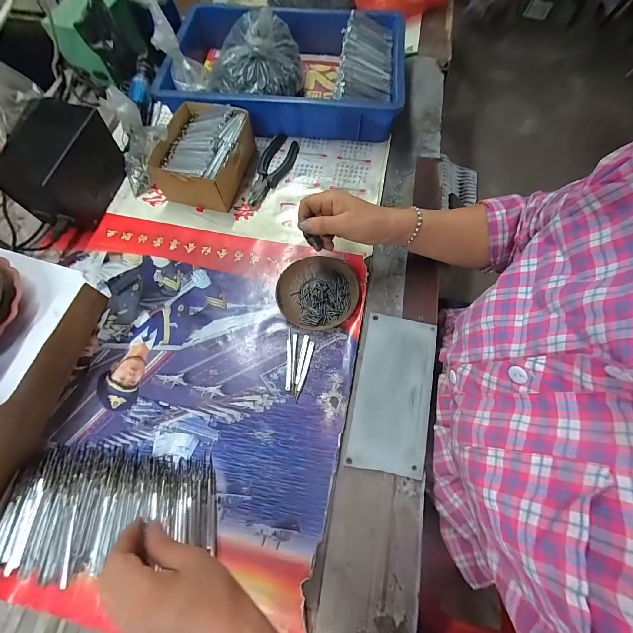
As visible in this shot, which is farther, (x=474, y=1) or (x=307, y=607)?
(x=474, y=1)

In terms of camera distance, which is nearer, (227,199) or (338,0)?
(227,199)

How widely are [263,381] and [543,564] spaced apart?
1.026 feet

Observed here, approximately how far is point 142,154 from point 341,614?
695 millimetres

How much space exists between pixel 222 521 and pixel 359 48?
765mm

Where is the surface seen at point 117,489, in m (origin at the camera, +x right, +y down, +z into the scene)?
(-0.229, 0.199, 0.339)

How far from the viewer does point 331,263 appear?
451 millimetres

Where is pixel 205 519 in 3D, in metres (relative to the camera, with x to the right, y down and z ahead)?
(-0.127, 0.233, 0.338)

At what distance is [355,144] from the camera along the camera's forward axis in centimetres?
55.5

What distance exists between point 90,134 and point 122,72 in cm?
21.6

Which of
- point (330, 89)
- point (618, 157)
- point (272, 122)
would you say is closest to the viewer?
point (618, 157)

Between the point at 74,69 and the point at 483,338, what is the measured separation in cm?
85.8

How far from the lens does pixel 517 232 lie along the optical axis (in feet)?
1.25

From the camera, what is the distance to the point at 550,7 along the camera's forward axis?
177.5cm

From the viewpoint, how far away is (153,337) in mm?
424

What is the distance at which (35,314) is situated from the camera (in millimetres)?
333

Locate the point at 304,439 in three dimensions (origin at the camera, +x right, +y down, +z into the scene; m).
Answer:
(-0.015, 0.156, 0.373)

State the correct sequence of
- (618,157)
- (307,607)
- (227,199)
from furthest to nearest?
(227,199) → (307,607) → (618,157)

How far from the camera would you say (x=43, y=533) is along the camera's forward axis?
32.1 centimetres

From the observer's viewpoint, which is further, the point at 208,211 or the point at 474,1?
the point at 474,1

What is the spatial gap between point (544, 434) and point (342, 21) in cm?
79.9

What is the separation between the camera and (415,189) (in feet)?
1.70

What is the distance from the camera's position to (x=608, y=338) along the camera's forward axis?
0.19m
